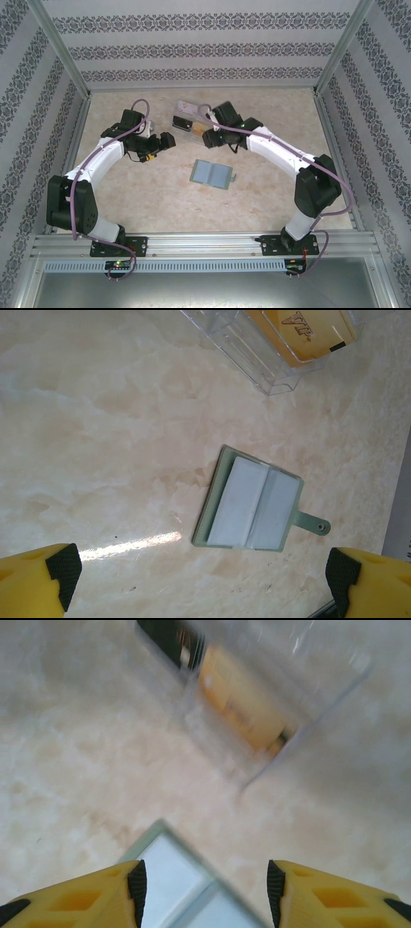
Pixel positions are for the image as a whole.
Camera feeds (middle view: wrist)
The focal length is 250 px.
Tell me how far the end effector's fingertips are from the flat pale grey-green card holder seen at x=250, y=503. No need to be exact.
20 centimeters away.
